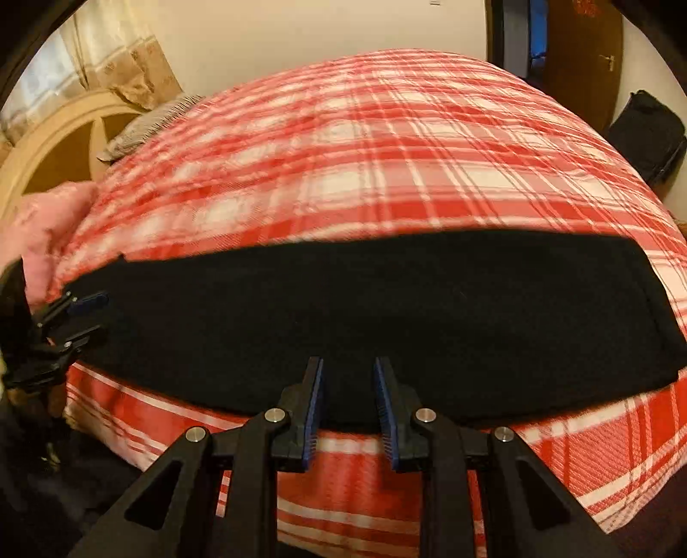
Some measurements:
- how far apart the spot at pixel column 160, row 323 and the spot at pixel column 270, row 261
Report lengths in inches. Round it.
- Estimated: 5 inches.
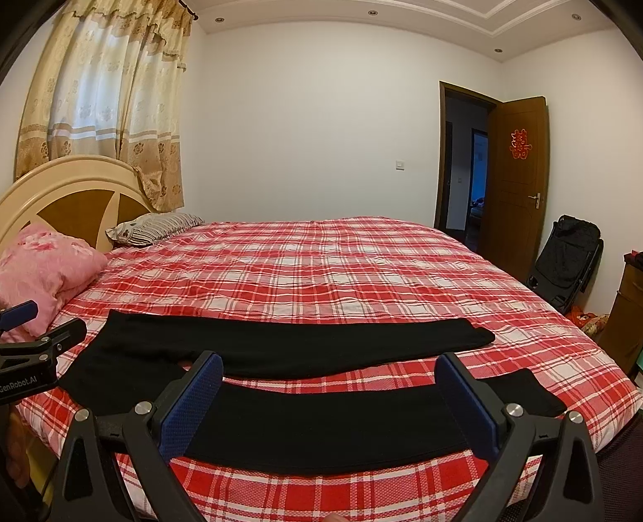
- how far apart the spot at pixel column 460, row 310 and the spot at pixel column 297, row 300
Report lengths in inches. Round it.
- Estimated: 16 inches.
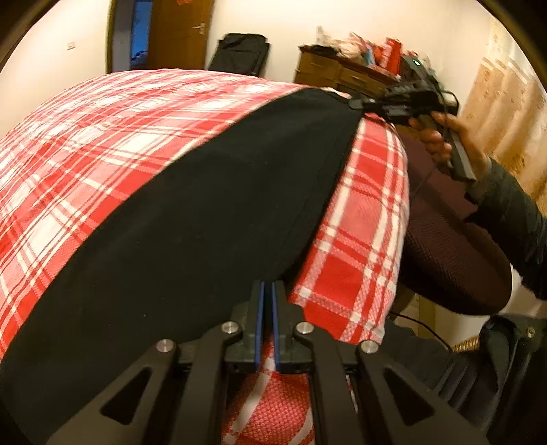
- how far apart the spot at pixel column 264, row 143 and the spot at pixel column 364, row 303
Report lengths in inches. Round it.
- Estimated: 7 inches.
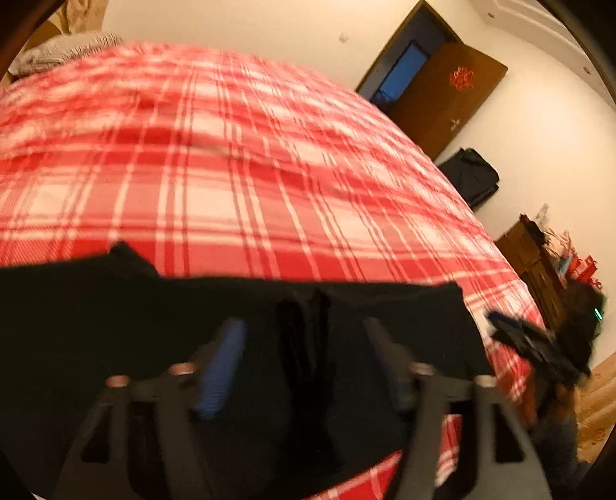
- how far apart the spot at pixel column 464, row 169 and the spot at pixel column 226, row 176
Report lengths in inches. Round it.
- Estimated: 99 inches.
